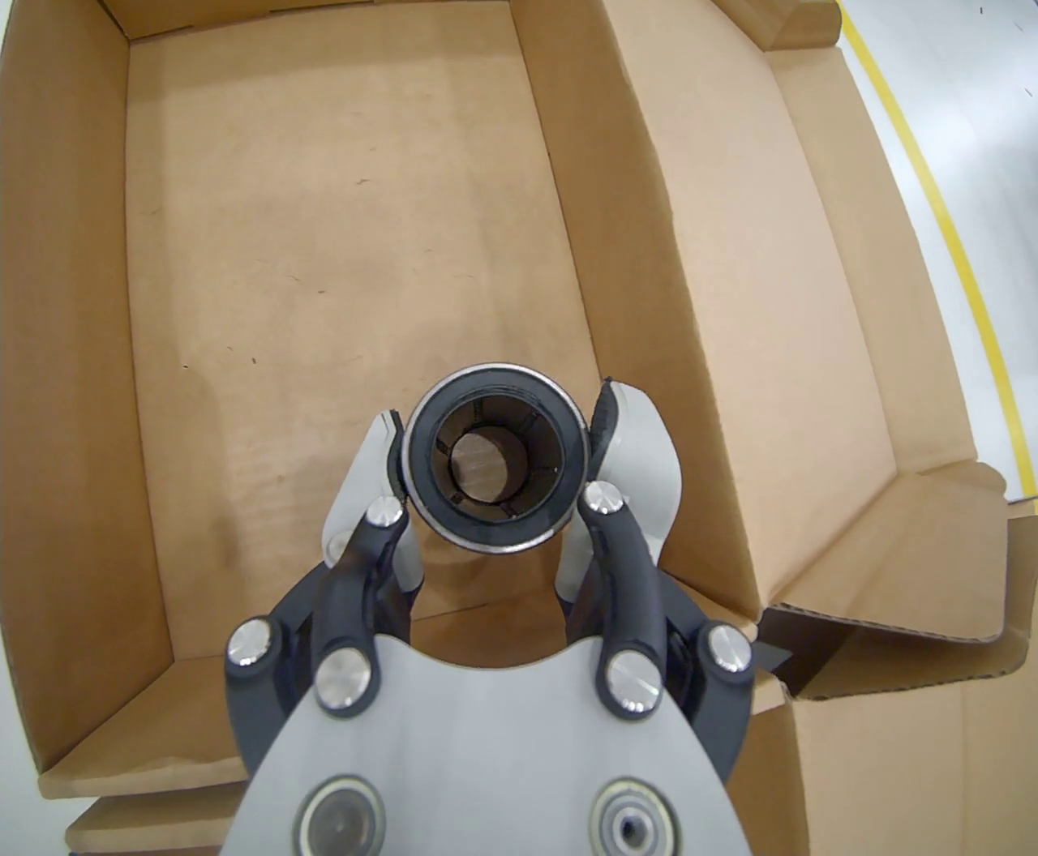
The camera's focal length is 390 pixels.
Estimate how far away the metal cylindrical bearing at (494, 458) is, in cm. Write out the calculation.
Physical size ~ 5.1 cm
Opposite edges: (480, 553), (509, 364)
Size in the image = sqrt((509 - 480)**2 + (553 - 364)**2) = 191 px
Distance = focal length * physical size / size in the image = 390 * 5.1 / 191 = 10.4 cm
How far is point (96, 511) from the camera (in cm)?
12.7
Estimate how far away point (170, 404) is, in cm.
15.9
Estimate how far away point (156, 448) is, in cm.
15.7
